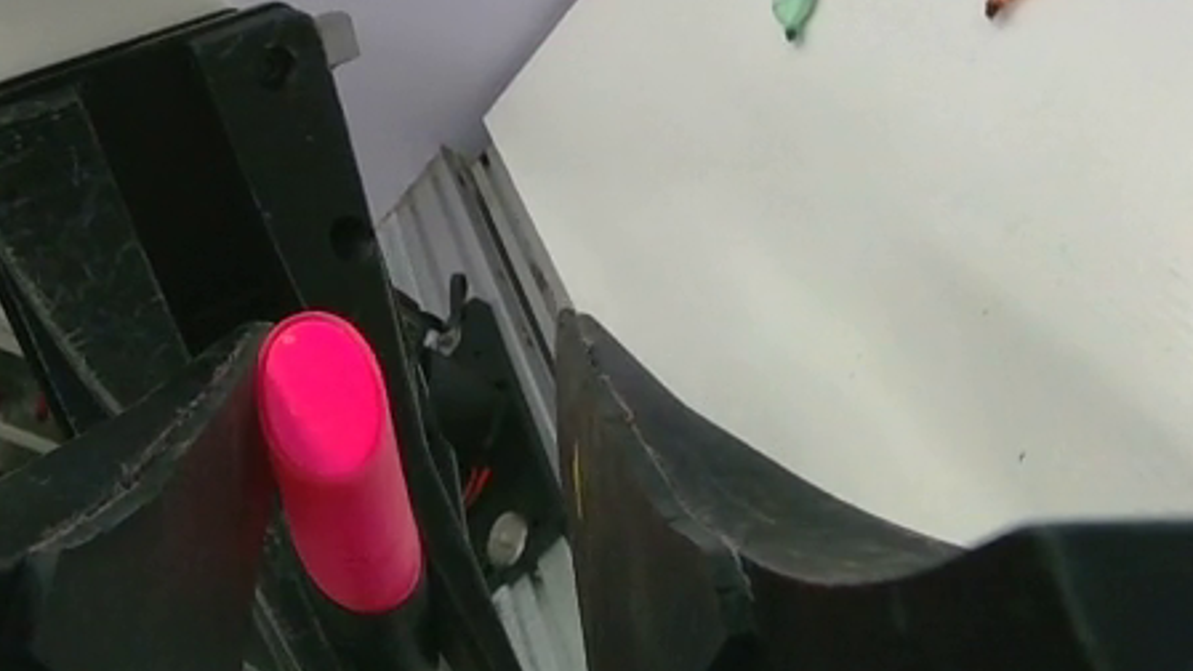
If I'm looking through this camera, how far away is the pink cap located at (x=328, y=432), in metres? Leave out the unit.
0.128

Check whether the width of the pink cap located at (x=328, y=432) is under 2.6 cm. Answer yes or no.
Yes

